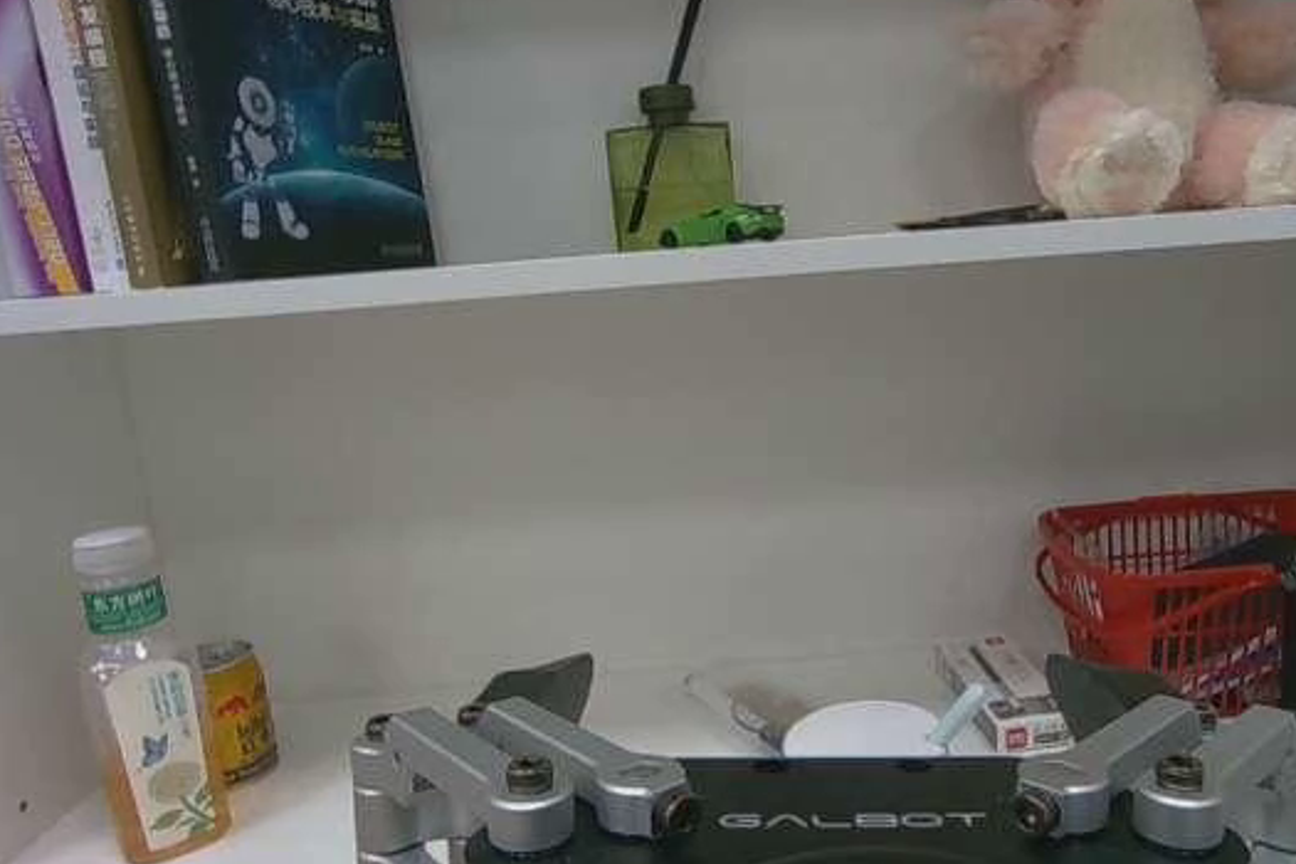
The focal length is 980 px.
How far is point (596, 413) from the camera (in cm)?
77.1
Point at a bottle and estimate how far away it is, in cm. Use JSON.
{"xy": [144, 694], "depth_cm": 57.1}
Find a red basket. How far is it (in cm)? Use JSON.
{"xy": [1203, 628], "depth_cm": 64.3}
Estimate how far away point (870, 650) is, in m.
0.819
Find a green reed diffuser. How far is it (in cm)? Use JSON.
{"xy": [672, 166], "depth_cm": 69.8}
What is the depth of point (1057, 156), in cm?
57.2
